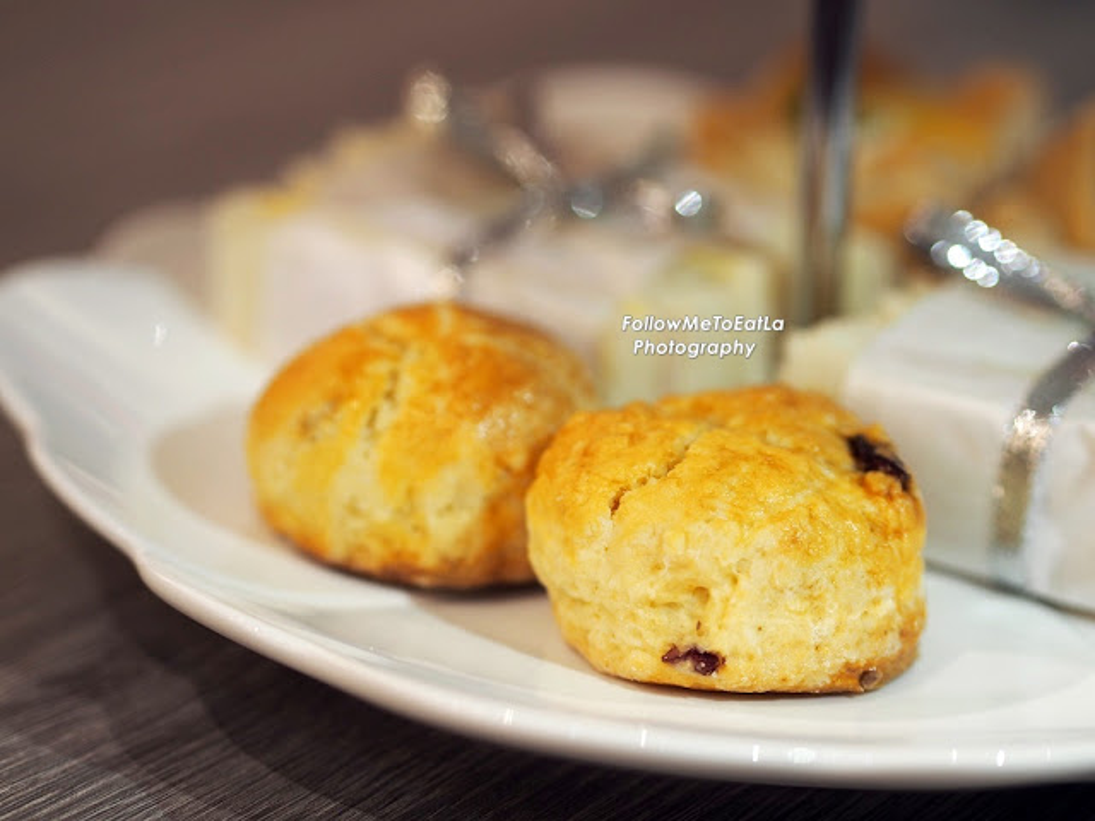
How much farther off is pixel (842, 366) than the scone at (733, 544) in cm? Leave out the unit.
Answer: 5.4
depth of pixel (651, 664)
[cm] Leave out the unit.
Answer: 26.9
how far away is pixel (1013, 594) from the camera in this shot
[cm] Leave out the unit.
Answer: 30.3
Distance between the scone at (733, 544) and pixel (651, 664) please
[cm] Leave out the unit.
Answer: 2.0
How far would I have to move to get from pixel (842, 366) to pixel (808, 276) in a straight line in cm? Leave out the unit.
Answer: 5.1
In this picture, how far from the camera is pixel (808, 276) in cm? Leave out the unit.
Answer: 36.7
